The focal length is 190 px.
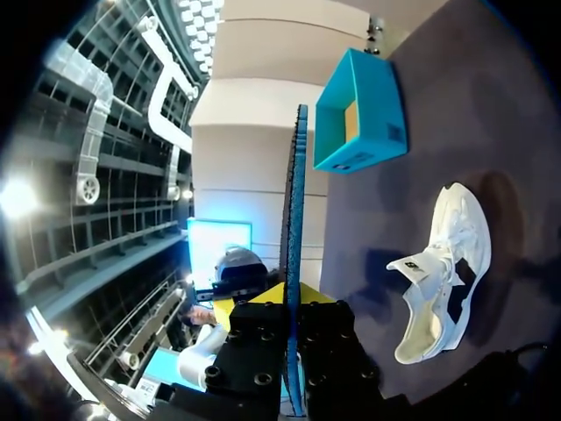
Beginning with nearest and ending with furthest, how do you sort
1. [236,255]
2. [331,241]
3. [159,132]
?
[236,255] < [331,241] < [159,132]

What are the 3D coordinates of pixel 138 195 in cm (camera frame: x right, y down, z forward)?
(-558.7, -75.1, 491.1)

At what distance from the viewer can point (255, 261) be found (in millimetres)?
265

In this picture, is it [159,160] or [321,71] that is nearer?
[321,71]

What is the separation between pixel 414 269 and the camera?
0.162m

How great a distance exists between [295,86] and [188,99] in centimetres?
708.4

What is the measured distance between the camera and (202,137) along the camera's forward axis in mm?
1495

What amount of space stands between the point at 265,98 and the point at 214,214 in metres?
1.333

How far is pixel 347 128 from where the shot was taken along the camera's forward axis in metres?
0.681

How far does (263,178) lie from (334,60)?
1616 millimetres

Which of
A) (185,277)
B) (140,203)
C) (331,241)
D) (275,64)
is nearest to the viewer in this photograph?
(331,241)

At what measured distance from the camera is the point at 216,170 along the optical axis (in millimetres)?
1720

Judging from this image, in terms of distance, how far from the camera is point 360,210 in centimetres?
59.5

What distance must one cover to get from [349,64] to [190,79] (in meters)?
8.559

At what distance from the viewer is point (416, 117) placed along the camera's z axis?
308mm

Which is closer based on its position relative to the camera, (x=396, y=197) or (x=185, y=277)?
(x=396, y=197)

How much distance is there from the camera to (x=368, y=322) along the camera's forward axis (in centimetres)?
46.3

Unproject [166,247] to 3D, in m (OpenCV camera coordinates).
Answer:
(-5.219, 1.322, 6.306)

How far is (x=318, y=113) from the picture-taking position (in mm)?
684

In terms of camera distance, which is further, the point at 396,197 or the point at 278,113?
the point at 278,113

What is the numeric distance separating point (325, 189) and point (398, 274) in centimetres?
170.0

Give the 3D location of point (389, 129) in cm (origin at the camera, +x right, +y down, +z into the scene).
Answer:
(21.9, -19.6, 34.4)

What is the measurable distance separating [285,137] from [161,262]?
779.7 centimetres
